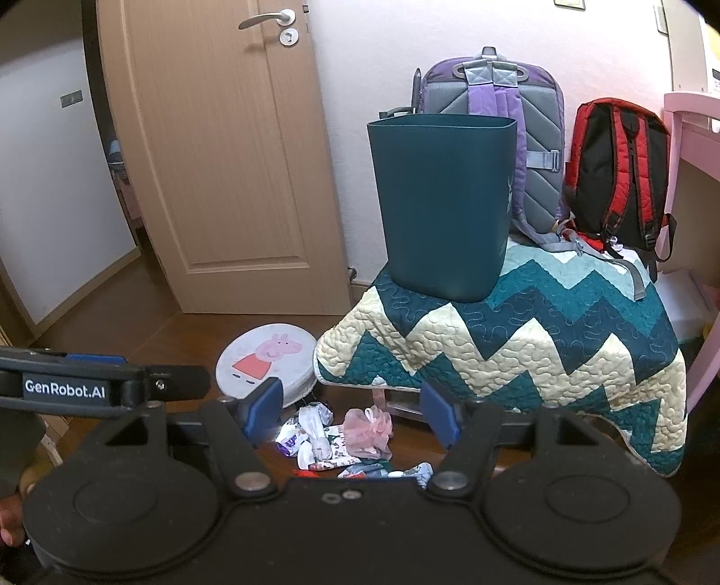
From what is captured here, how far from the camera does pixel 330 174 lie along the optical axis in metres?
0.884

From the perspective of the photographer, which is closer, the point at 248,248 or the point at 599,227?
the point at 599,227

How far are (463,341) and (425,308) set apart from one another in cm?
8.5

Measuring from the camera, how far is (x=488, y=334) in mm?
485

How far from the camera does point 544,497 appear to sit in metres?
0.047

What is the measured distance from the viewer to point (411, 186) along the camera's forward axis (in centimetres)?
45.3

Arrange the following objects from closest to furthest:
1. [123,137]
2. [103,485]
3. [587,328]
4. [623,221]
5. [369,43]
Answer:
[103,485]
[587,328]
[623,221]
[369,43]
[123,137]

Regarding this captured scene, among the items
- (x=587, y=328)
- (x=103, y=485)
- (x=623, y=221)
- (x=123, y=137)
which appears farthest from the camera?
(x=123, y=137)

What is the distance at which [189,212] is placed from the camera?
1002 mm

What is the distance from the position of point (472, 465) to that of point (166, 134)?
3.738 ft

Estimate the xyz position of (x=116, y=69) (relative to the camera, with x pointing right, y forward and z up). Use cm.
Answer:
(-78.6, 67.4, 77.5)

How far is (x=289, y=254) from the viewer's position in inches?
41.51

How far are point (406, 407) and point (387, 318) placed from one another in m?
0.253

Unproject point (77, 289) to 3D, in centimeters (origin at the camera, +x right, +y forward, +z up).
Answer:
(-176.4, 158.6, 10.0)

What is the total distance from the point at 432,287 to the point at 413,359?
132 millimetres

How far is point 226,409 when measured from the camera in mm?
87

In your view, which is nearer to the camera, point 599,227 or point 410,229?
point 410,229

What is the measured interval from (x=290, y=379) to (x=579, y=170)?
819 mm

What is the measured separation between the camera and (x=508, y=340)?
18.62 inches

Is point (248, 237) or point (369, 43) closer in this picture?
point (369, 43)

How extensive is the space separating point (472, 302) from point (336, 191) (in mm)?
624

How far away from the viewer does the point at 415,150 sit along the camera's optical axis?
411 mm

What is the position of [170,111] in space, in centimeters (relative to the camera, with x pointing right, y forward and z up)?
(-56.5, 78.4, 59.1)
